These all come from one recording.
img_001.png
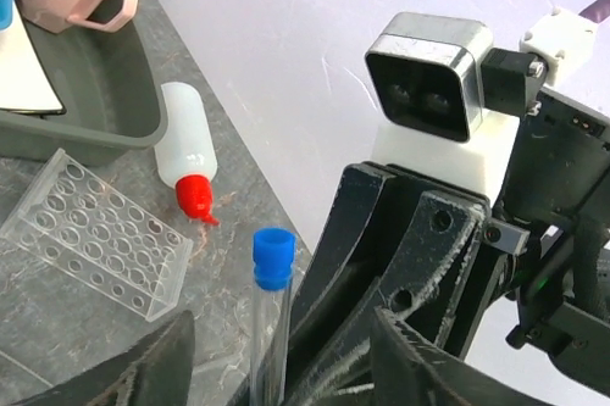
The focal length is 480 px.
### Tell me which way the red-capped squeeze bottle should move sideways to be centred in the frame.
Right.

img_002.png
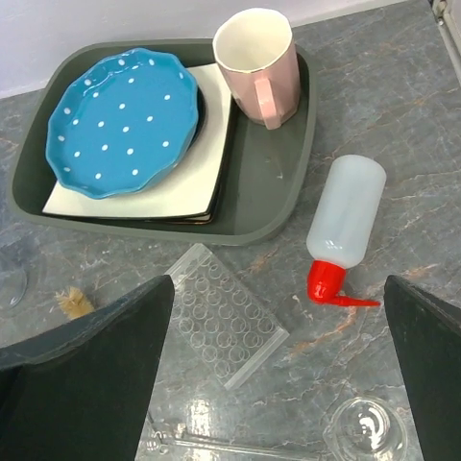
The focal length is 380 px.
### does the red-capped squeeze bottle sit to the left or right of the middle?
Right.

